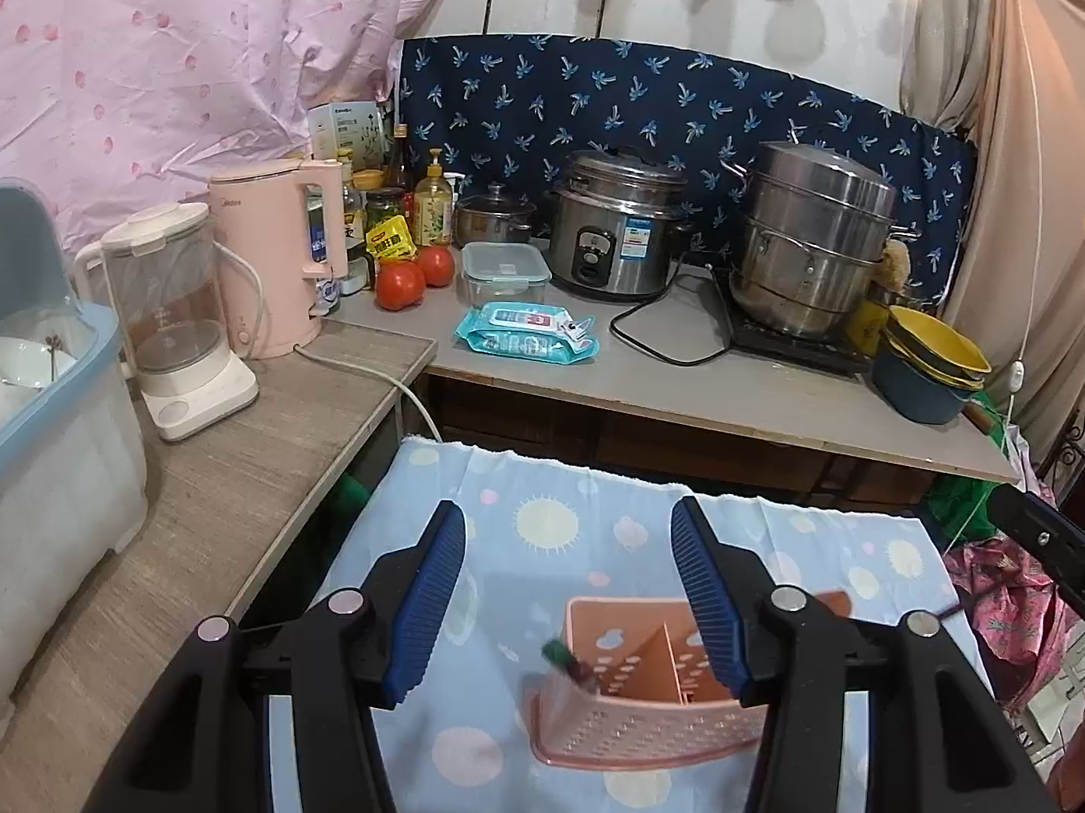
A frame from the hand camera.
Query: Should the camera swing left or right to bring the pink kettle toward the centre of the view?
Result: Left
Query: If the wipes pack were in the middle of the frame, which direction, right or left, would the camera turn to put the pink kettle there instead?
Result: Left
